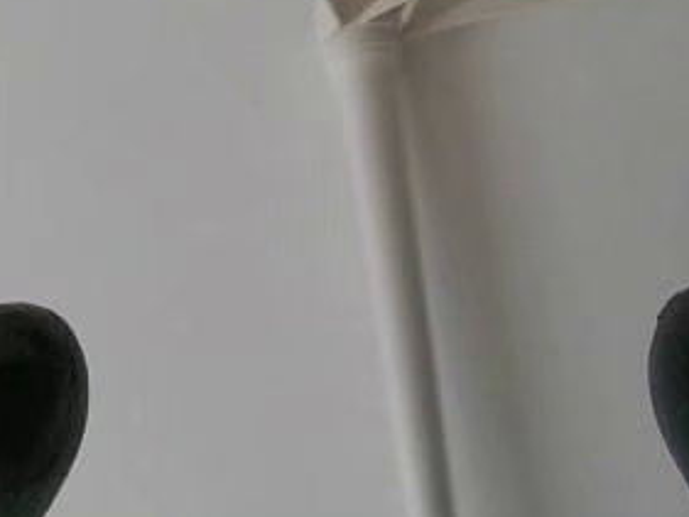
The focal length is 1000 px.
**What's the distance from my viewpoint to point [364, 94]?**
Around 614 mm.

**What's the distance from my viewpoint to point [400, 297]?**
Around 602 mm.

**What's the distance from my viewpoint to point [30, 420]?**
Around 89 mm.

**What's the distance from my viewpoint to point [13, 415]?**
Around 84 mm.

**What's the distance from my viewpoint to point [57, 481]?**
Around 102 mm.

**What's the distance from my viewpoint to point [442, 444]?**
Around 589 mm.

